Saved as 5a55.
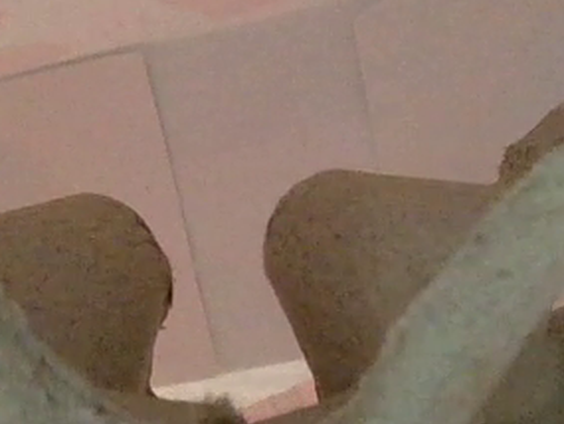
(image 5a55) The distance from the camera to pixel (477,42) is 24.7 cm.
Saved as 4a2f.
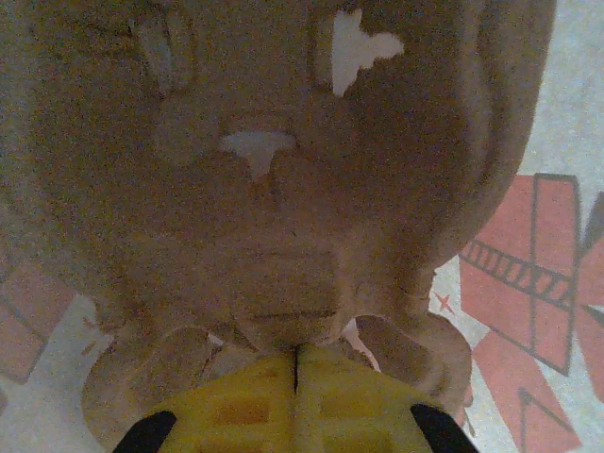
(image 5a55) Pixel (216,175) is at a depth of 25.3 cm.
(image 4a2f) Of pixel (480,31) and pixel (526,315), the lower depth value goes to pixel (480,31).
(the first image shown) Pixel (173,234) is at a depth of 25.5 cm.
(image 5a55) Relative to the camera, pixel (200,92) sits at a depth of 25.1 cm.
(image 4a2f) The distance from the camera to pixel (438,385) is 11.2 cm.
